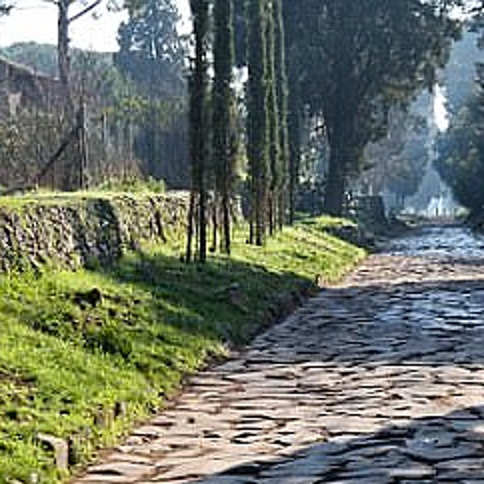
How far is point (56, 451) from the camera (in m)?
7.887
